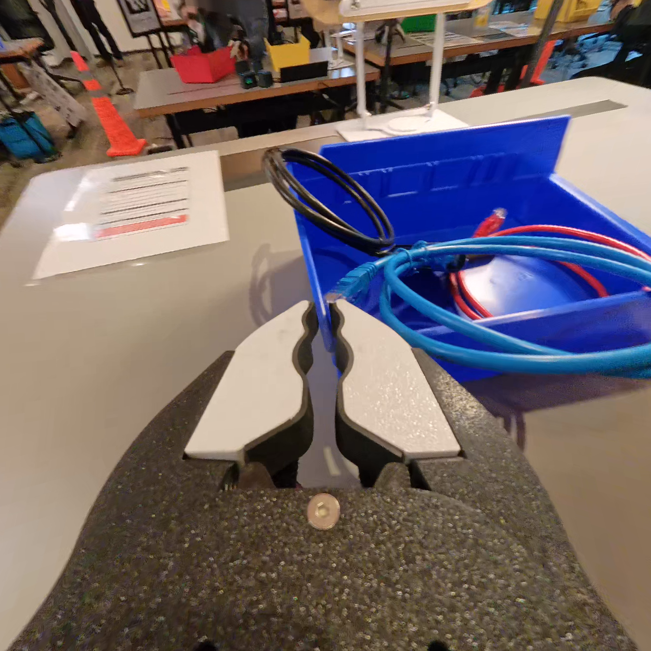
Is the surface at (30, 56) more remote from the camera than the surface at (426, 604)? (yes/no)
Yes
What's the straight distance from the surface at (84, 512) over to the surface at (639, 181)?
27.4 inches
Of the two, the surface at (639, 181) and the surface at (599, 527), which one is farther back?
The surface at (639, 181)
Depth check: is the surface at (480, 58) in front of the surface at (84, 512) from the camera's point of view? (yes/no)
No
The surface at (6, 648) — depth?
5.5 inches
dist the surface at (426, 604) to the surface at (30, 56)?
178.4 inches
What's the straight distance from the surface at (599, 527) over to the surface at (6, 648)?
12.8 inches
